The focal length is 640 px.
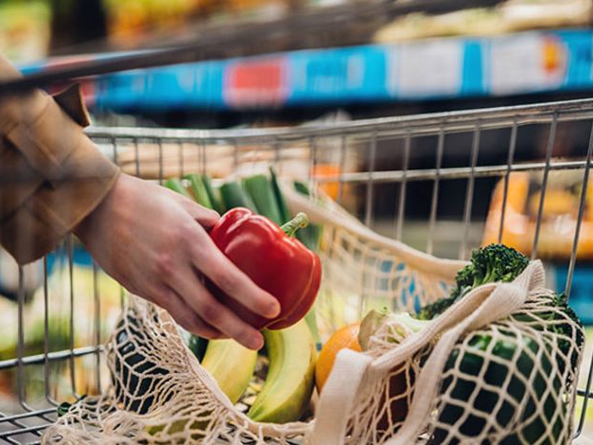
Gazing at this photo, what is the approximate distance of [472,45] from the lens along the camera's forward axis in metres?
1.79

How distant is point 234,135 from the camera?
4.54ft

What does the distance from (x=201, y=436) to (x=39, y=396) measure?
20.6 inches

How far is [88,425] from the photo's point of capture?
0.92 m

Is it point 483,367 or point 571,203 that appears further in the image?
point 571,203

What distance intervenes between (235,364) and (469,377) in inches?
16.8

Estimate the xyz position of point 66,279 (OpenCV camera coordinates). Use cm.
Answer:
(-80, 20, 223)

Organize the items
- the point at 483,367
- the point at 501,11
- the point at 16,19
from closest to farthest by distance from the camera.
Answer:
the point at 501,11 < the point at 483,367 < the point at 16,19

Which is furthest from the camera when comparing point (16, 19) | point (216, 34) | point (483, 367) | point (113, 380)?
point (16, 19)

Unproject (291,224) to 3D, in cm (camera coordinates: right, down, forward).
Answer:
(-1, 0, 86)

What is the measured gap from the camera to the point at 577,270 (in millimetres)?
1786

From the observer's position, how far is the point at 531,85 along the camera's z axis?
1702 mm

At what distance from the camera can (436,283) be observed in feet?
3.64

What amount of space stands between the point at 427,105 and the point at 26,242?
147 centimetres

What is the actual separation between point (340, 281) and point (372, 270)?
0.50ft

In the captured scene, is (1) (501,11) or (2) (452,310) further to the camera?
(2) (452,310)

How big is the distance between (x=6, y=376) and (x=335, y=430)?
1.46m

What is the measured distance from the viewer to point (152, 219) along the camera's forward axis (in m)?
0.62

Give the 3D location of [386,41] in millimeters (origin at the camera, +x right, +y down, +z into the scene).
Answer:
(70, -141, 501)

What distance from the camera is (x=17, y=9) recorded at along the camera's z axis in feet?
7.81

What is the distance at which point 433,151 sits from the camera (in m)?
1.89

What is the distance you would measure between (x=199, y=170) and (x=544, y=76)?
0.94 m

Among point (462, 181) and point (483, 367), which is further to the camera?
point (462, 181)
